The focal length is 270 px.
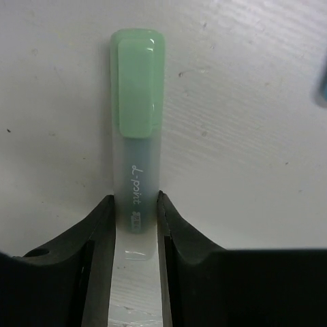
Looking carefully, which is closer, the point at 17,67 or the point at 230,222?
the point at 17,67

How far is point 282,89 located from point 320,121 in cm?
3.0

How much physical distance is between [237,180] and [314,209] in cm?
5.6

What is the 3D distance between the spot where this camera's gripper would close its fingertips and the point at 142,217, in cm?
1.0

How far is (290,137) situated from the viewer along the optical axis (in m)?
0.155

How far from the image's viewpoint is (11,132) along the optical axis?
0.138 metres

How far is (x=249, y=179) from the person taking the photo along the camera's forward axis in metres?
0.161

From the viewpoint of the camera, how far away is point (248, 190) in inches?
6.46

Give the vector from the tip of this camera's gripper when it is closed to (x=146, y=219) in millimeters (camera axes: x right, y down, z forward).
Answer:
(5, 11, 1)

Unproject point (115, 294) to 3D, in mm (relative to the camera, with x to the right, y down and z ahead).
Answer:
(-33, 90, 181)

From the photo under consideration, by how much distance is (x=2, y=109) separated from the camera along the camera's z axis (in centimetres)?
13.4

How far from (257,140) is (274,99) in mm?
24

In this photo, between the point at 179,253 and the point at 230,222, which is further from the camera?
the point at 230,222

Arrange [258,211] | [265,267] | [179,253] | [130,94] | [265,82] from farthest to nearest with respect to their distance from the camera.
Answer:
[258,211]
[265,82]
[130,94]
[179,253]
[265,267]

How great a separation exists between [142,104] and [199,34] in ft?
0.149

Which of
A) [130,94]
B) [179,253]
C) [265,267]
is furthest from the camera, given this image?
[130,94]

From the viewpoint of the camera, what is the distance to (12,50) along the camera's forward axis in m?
0.125

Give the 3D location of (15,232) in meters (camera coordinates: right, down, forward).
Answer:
(-0.091, 0.042, 0.159)

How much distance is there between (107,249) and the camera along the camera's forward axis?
0.105m

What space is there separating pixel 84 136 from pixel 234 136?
0.082m

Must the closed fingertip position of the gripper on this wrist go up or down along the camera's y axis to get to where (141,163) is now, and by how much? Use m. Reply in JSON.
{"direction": "up", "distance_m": 0.020}

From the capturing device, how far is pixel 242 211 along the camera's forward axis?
0.169 metres

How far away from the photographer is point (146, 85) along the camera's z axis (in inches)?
4.72

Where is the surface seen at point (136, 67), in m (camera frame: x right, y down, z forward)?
(-0.012, -0.042, 0.117)

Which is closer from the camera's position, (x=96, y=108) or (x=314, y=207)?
(x=96, y=108)

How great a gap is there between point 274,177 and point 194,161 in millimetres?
50

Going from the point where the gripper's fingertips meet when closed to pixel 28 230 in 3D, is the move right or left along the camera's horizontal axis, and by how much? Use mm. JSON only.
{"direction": "left", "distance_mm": 68}
